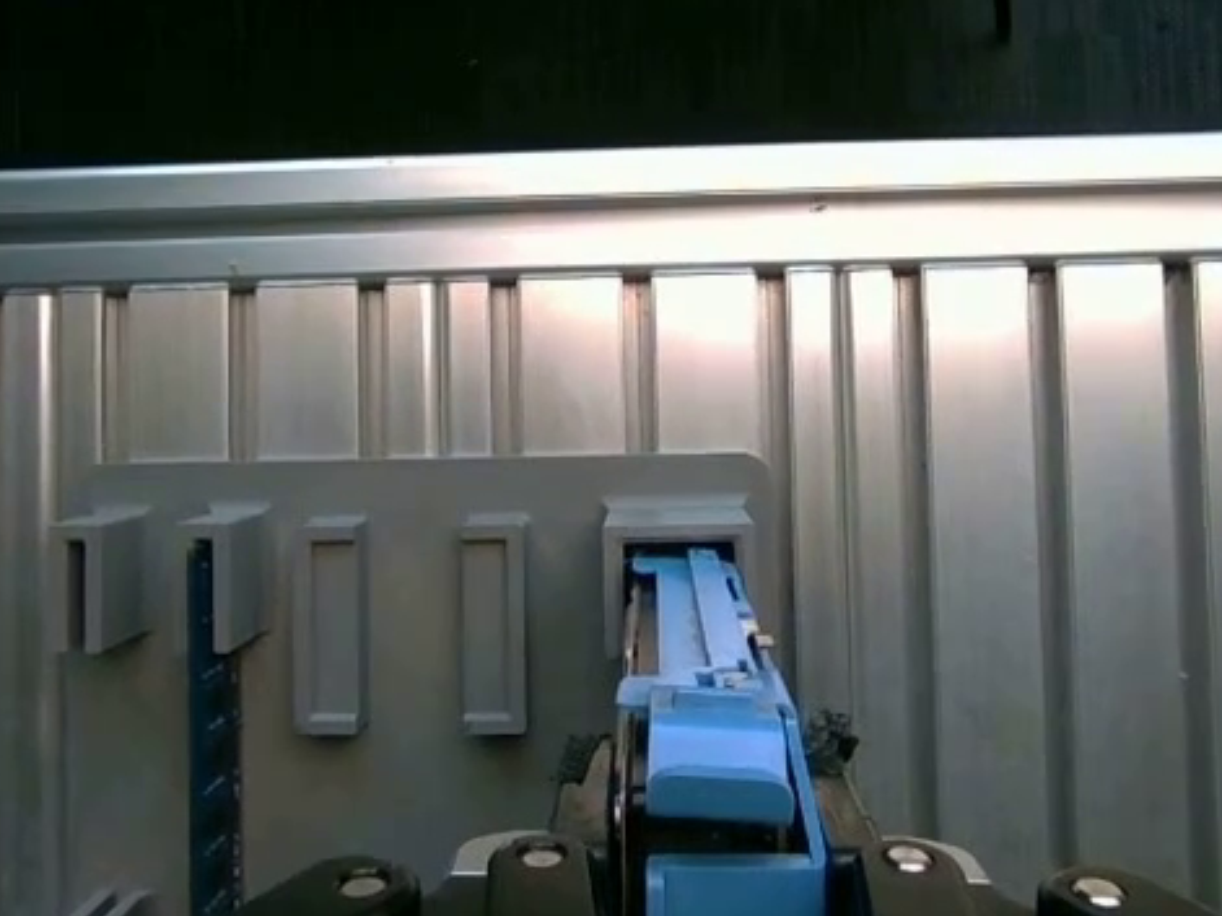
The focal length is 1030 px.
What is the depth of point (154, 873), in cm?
29.3
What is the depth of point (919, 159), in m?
0.30
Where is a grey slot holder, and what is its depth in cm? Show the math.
Location: (494, 538)
Edges: (494, 515), (494, 735)
Apparent size = 735 - 515 = 220 px
Real size ≈ 6.0 cm
Distance from the camera = focal length * real size / apparent size = 1030 * 6.0 / 220 = 28.1 cm
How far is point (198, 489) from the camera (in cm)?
29.5
